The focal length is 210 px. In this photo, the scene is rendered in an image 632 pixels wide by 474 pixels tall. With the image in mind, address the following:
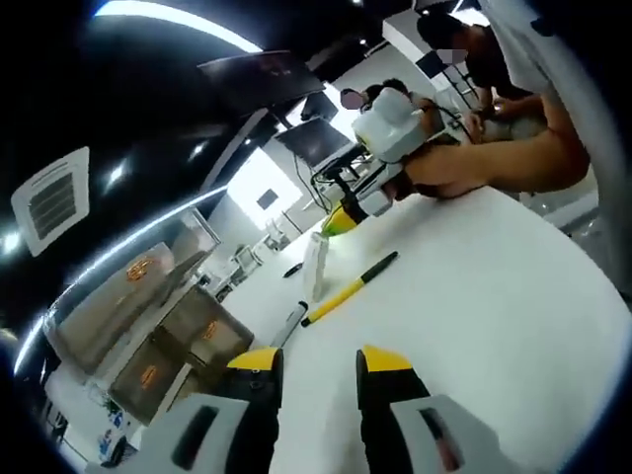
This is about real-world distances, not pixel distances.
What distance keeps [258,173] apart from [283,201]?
3.156ft

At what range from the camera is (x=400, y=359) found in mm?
89

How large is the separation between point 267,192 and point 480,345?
5039 mm

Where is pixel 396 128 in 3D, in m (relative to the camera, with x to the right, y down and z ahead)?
(0.081, -0.130, 0.184)

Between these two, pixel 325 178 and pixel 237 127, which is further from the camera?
pixel 237 127

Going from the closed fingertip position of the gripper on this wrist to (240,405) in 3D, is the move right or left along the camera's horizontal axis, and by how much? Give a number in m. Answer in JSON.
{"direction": "left", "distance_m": 0.024}

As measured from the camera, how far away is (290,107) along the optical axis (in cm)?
375.1

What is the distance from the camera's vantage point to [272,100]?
0.678 metres

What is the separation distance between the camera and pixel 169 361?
0.180m

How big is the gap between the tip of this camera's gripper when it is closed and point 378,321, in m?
0.071

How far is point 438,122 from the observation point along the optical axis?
1410mm

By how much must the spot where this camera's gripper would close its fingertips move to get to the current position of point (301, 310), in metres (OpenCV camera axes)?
(-0.023, 0.033, 0.157)

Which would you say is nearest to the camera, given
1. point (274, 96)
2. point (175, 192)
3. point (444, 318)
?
point (444, 318)

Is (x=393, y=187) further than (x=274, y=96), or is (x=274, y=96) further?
(x=274, y=96)

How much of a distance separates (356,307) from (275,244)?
4.467 metres

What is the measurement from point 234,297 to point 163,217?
3.742 m

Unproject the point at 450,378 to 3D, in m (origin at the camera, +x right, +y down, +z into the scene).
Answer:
(0.073, 0.072, 0.083)

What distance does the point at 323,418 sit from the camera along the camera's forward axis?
0.118 meters

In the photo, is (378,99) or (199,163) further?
(199,163)

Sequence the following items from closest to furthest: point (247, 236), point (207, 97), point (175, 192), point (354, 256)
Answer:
point (354, 256) < point (207, 97) < point (175, 192) < point (247, 236)

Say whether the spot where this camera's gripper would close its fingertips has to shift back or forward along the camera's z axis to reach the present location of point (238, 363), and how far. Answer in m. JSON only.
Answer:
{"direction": "back", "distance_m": 0.041}

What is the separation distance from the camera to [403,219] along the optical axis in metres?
0.291

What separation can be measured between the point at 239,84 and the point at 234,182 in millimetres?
4715

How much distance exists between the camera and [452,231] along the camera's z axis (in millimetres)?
183

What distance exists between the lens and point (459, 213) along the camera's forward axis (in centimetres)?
19.3

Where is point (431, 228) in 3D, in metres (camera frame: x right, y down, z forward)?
(0.129, -0.026, 0.218)

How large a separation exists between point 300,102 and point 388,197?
4721 millimetres
